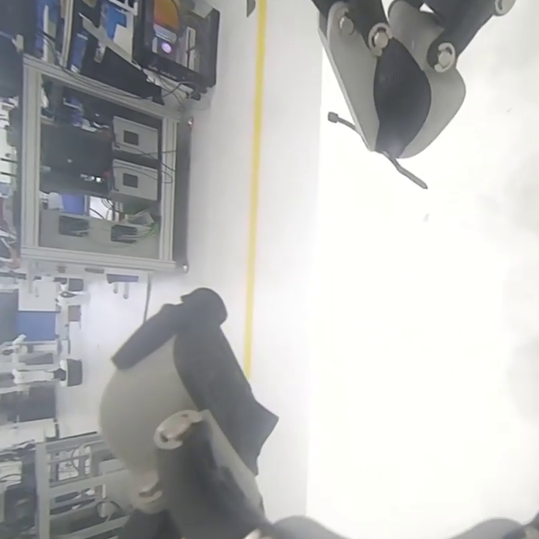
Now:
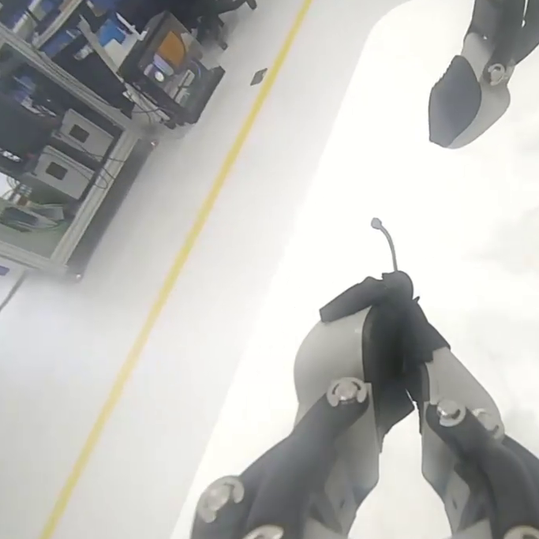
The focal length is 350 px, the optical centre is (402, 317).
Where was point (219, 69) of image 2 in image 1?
[214, 12]
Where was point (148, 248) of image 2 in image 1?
[224, 226]
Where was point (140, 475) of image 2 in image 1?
[287, 414]
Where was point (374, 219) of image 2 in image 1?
hidden
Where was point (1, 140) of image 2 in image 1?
[83, 168]
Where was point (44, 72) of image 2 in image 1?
[81, 89]
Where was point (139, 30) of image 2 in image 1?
[131, 4]
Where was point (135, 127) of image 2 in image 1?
[170, 112]
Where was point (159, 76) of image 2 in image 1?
[166, 47]
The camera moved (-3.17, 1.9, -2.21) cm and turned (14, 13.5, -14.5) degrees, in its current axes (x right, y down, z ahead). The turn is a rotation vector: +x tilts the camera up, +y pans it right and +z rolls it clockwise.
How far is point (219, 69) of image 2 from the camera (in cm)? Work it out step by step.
In image 1: (214, 12)
Lens distortion: small
With the camera's turn undone = (214, 12) rotated by (-14, -13.5, 14.5) degrees = (214, 69)
Disparity in x = 214 − 219 = -5 px, too small to triangulate
Depth ≈ 256.7 cm
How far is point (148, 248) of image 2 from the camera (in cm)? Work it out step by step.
In image 1: (224, 226)
Lens distortion: small
With the camera's turn undone = (224, 226) rotated by (-14, -13.5, 14.5) degrees = (140, 250)
Disparity in x = 140 − 148 = -8 px, too small to triangulate
Depth ≈ 219.1 cm
